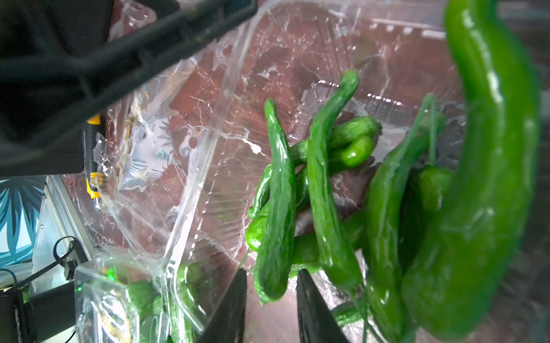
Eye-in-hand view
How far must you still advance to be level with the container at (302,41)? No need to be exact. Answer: 0.10 m
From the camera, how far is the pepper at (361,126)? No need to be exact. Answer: 0.10 m
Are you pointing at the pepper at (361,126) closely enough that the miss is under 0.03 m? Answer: no
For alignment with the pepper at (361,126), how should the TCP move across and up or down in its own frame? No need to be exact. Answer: right: 0.05 m and up: 0.06 m
